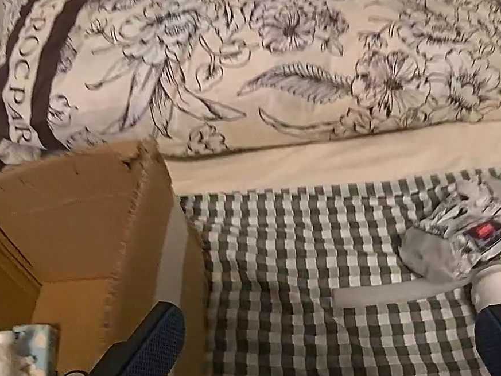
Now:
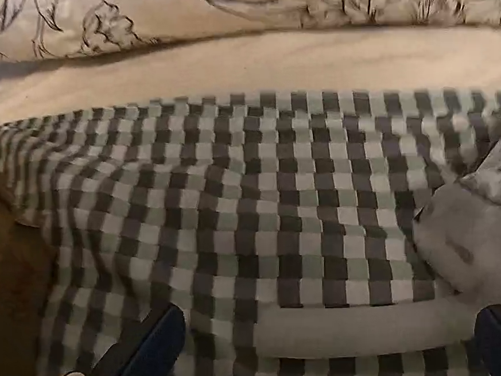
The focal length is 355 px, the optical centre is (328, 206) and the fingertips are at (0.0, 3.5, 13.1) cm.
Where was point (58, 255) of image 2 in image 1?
[212, 276]
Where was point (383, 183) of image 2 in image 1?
[384, 231]
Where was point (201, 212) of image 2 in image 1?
[297, 250]
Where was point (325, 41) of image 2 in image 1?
[345, 147]
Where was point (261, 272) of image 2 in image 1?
[331, 275]
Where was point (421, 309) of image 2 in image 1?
[406, 285]
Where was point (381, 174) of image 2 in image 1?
[383, 226]
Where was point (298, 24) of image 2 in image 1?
[328, 138]
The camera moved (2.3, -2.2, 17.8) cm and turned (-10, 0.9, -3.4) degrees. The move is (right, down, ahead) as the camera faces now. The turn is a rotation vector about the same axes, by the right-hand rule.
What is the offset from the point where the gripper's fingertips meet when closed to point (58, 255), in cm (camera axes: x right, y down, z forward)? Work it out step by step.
Match in image 1: (212, 276)
Lens distortion: too large to triangulate
Estimated depth ≈ 14.2 cm
Right of the camera ≈ -13.8 cm
Down from the camera ≈ 2.5 cm
From the fingertips = (right, down, depth) - fingertips = (-13.8, 2.5, 14.2) - (0.0, 3.5, 13.1) = (-13.8, -1.0, 1.1) cm
Between the fingers? no
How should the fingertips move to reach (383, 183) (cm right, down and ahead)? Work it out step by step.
Match in image 1: (384, 231)
Lens distortion: too large to triangulate
Estimated depth ≈ 17.4 cm
Right of the camera = (x - centre x) · depth / focal length = (383 - 328) · 17.4 / 355 = 2.7 cm
Down from the camera = (y - centre y) · depth / focal length = (183 - 206) · 17.4 / 355 = -1.1 cm
From the fingertips = (right, down, depth) - fingertips = (2.7, -1.1, 17.4) - (0.0, 3.5, 13.1) = (2.7, -4.6, 4.3) cm
Between the fingers? no
